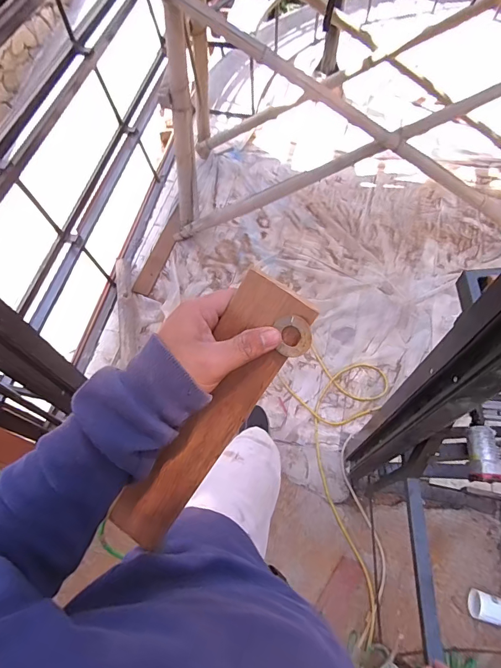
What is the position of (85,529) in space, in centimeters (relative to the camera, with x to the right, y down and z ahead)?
(-13.4, 16.0, 31.3)

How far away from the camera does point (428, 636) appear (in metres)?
0.73

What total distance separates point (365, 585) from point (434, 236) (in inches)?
56.71

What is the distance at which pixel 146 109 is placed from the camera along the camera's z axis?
1.82 meters

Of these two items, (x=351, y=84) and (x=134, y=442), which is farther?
(x=351, y=84)

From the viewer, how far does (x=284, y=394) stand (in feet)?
4.62

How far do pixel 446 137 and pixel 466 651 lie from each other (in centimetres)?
223.6

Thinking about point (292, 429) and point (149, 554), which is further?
point (292, 429)

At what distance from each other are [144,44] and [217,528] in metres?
2.43

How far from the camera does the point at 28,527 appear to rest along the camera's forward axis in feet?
0.96

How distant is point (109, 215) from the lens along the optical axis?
1653mm

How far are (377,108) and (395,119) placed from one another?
18.1cm

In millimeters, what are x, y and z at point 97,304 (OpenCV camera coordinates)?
(-646, -125, 1618)

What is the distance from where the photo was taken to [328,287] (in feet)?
5.43

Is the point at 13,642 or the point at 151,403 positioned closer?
the point at 13,642

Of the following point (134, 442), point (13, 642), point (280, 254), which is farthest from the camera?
point (280, 254)

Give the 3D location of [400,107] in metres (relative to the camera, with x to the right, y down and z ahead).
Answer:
(0.886, -1.345, 2.275)

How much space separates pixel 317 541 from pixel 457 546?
1.348 feet

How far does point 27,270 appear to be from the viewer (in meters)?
1.32

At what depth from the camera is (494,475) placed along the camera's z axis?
2.350 ft

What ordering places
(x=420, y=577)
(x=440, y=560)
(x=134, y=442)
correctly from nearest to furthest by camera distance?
(x=134, y=442)
(x=420, y=577)
(x=440, y=560)

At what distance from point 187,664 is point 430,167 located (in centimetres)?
162.9

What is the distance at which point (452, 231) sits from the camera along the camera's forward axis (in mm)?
1775
